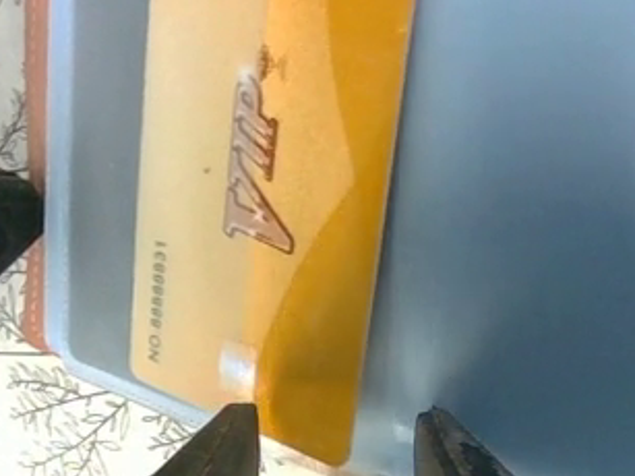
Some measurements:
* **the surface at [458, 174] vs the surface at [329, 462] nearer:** The surface at [458, 174]
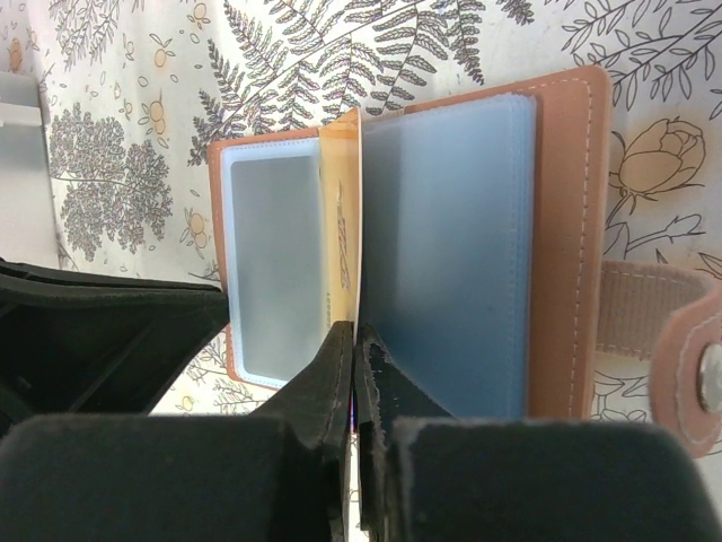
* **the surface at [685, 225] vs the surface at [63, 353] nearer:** The surface at [685, 225]
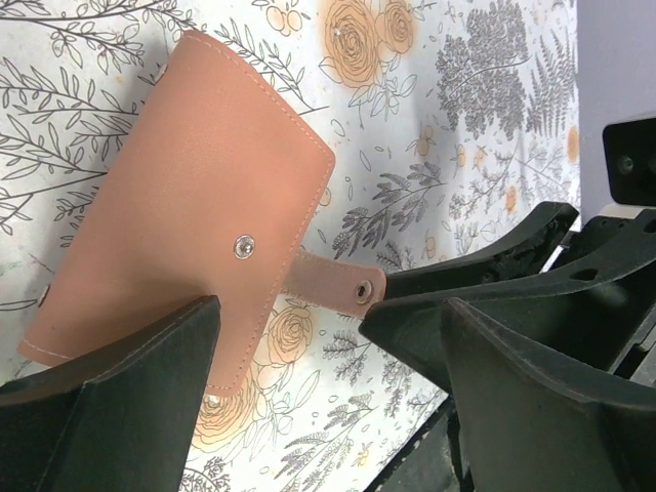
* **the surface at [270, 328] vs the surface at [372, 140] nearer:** The surface at [270, 328]
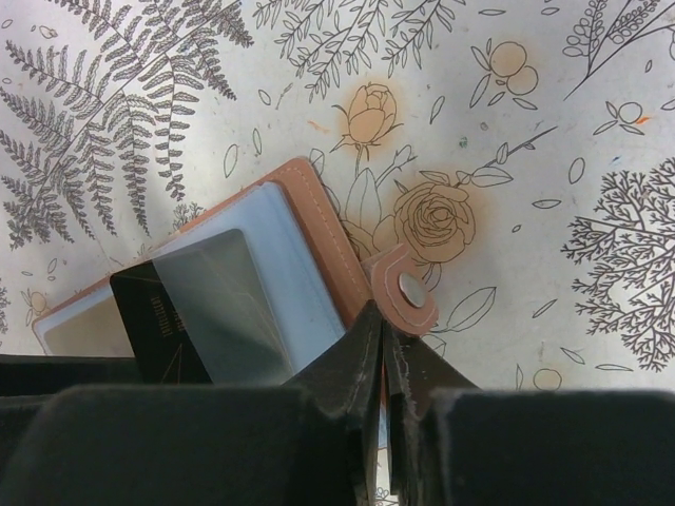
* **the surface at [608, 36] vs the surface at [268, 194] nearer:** The surface at [608, 36]
